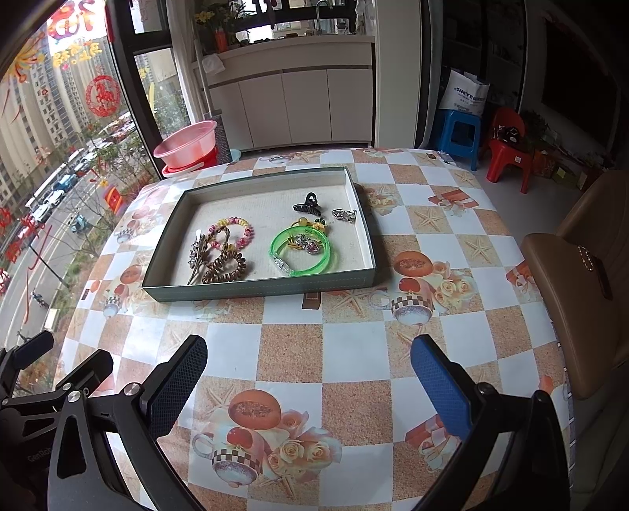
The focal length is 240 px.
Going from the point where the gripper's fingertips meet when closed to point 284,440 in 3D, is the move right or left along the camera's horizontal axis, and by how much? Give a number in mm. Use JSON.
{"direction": "left", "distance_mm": 23}

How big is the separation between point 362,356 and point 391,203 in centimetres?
24.4

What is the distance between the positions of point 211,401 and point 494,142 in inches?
79.46

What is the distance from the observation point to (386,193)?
37.3cm

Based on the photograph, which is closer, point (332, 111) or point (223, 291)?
point (223, 291)

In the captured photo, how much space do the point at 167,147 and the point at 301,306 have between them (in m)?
1.42

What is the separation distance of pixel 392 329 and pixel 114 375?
357 millimetres

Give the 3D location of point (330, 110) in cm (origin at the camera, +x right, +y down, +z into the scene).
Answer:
(14.9, -105.9, 136.5)

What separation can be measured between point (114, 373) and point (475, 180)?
0.70m

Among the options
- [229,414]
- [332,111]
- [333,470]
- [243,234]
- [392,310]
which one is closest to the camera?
[333,470]

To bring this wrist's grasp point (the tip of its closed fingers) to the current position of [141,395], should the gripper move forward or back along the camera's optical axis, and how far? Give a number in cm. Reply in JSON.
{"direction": "back", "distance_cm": 6.9}

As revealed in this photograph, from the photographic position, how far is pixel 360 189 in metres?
0.39

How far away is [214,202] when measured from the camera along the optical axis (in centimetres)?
40.2

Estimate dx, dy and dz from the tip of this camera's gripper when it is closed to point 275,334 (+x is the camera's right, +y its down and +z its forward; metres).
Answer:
(-0.036, 0.034, 0.120)

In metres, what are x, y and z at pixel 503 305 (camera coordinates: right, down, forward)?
(0.248, 0.047, 0.231)

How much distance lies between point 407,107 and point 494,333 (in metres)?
1.50

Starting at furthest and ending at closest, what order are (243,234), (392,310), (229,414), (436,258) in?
(243,234)
(436,258)
(392,310)
(229,414)

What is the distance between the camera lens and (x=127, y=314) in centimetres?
27.9

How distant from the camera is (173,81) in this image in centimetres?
109.4

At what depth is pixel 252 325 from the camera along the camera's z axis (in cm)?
25.8

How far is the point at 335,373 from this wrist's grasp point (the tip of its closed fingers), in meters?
0.11

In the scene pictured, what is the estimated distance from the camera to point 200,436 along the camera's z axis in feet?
0.60

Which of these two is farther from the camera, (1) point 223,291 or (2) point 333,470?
(1) point 223,291

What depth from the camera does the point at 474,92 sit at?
0.93 m

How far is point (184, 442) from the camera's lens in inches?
7.01

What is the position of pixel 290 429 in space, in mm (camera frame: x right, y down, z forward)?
(-16, 149, 188)

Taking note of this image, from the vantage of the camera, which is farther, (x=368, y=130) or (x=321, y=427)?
(x=368, y=130)
